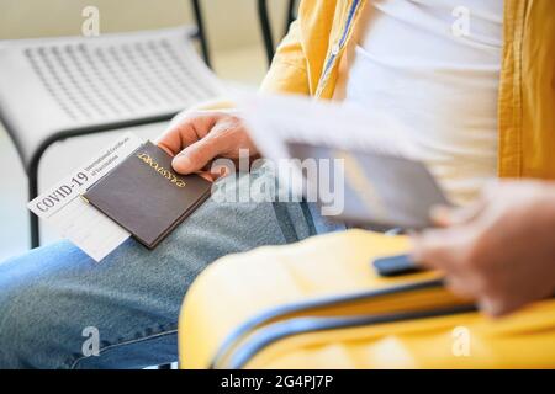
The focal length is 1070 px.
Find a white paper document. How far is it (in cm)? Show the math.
Pixel: (321, 126)
Endpoints: (242, 115), (413, 147)
Size in pixels = sqrt((413 - 242)**2 + (147 - 115)**2) = 174 px
Physical size ~ 14.6 cm
Distance = focal length * physical size / size in pixels = 1070 * 14.6 / 174 = 89.8 cm
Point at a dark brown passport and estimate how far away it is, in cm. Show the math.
Pixel: (148, 195)
Endpoints: (84, 195), (209, 195)
Size in pixels = 209 - 84 = 125 px
Physical size ~ 13.2 cm
Distance = focal length * physical size / size in pixels = 1070 * 13.2 / 125 = 113.0 cm
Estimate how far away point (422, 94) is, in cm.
109.0
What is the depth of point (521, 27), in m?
1.033
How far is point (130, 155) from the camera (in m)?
1.161
